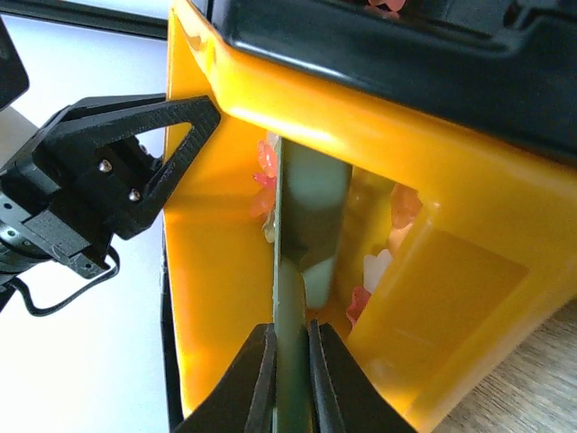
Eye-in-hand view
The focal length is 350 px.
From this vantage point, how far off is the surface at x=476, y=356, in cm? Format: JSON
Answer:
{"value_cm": 6.7}
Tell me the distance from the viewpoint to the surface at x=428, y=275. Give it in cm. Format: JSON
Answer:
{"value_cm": 6.4}
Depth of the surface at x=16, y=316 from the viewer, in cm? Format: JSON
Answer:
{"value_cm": 60.8}
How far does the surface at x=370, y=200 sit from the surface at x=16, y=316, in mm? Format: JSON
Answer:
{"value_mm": 710}
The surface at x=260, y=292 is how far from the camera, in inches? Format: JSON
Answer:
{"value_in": 6.3}
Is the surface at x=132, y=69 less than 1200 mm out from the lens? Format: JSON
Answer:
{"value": true}
